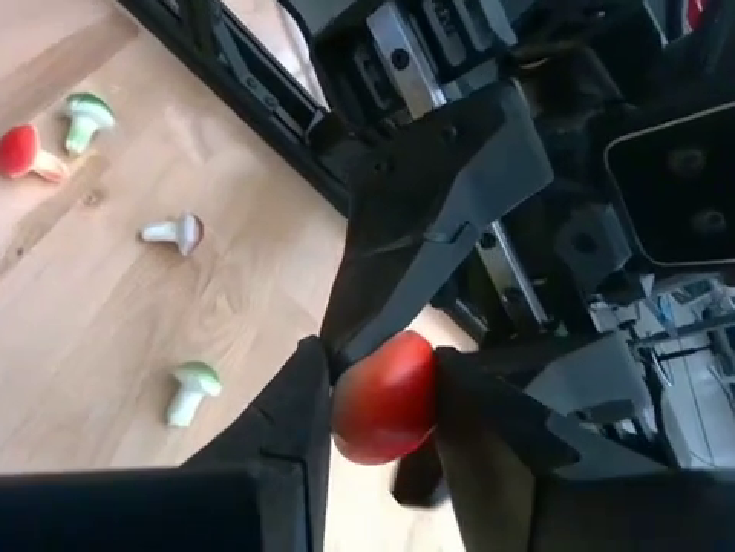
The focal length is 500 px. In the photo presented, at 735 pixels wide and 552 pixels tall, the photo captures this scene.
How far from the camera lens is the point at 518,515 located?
0.065 m

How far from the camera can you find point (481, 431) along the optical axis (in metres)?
0.075

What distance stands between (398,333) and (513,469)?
4.7 centimetres

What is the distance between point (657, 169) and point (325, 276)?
295 mm

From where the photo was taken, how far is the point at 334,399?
97 mm

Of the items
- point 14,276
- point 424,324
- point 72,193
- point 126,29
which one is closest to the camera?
point 14,276

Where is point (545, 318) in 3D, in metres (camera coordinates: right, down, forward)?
(0.059, 0.014, 0.169)

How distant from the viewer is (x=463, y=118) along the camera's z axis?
0.438 ft

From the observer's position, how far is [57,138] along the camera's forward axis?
283 mm

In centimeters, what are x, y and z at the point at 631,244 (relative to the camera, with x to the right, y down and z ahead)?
(8.2, -1.0, 16.0)

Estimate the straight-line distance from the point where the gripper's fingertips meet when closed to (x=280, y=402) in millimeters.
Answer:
39

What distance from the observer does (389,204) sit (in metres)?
0.144

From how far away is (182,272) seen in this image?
0.316m

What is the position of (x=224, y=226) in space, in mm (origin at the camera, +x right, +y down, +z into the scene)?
(-104, -36, 355)

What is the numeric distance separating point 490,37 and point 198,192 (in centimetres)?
25.5

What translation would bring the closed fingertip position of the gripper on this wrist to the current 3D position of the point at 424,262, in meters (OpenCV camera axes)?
(0.009, -0.022, 0.008)

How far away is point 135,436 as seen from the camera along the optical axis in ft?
0.846

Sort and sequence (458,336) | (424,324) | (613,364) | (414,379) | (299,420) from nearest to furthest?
(299,420), (414,379), (613,364), (424,324), (458,336)

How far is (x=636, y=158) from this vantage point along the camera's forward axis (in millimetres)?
151

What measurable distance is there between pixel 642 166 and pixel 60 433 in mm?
267

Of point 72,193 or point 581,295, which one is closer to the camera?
point 581,295

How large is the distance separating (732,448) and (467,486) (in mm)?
4941

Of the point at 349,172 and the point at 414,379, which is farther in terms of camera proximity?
the point at 349,172

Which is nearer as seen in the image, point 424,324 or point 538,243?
point 538,243

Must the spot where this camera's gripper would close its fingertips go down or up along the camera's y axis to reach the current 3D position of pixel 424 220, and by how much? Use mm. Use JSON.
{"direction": "up", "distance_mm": 33}

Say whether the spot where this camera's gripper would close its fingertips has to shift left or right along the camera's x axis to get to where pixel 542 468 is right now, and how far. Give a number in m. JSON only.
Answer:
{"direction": "right", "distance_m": 0.017}

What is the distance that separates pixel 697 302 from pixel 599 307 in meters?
3.987
